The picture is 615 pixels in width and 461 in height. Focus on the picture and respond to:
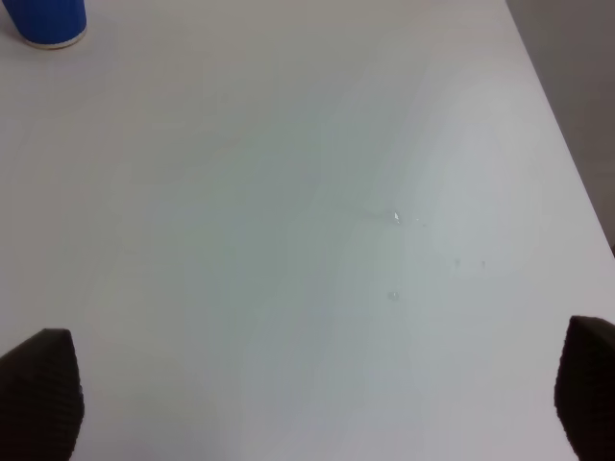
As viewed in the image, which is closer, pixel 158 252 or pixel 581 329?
pixel 581 329

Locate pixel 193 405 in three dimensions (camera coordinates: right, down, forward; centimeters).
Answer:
(-6.3, 9.7, 32.7)

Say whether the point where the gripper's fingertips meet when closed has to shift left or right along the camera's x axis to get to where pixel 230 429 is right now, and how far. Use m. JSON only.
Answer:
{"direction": "left", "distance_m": 0.046}

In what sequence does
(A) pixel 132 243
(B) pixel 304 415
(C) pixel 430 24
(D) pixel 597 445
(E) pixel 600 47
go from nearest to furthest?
1. (D) pixel 597 445
2. (B) pixel 304 415
3. (A) pixel 132 243
4. (C) pixel 430 24
5. (E) pixel 600 47

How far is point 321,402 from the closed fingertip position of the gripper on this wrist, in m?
0.22

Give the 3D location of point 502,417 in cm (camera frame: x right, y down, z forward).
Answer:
(11.3, 10.5, 33.4)

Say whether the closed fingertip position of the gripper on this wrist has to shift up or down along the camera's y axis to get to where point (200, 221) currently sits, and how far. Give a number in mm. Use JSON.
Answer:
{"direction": "up", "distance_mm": 40}

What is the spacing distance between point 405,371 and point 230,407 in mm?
105

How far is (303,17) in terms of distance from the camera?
1.846ft

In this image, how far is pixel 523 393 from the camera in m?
0.34

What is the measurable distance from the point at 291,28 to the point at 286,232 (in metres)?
0.24

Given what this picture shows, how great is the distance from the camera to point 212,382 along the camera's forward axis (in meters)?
0.34

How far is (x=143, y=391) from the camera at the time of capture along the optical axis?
13.01 inches

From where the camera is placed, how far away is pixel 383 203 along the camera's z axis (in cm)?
42.7

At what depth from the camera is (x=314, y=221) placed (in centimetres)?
41.2

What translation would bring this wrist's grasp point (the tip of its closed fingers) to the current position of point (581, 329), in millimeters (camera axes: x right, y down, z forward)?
(51, -11, -2)

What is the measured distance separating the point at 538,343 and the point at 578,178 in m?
0.16

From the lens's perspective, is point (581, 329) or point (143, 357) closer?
point (581, 329)

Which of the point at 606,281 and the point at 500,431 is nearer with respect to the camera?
the point at 500,431

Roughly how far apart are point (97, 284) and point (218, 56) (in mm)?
248

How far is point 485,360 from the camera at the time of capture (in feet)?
1.16

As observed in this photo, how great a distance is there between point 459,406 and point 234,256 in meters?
0.17

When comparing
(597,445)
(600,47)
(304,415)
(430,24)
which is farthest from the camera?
(600,47)

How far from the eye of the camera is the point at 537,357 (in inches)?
14.09

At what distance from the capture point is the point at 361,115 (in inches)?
19.04

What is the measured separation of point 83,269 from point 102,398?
0.09 meters

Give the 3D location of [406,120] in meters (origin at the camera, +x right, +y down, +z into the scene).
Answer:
(0.085, -0.094, 0.483)
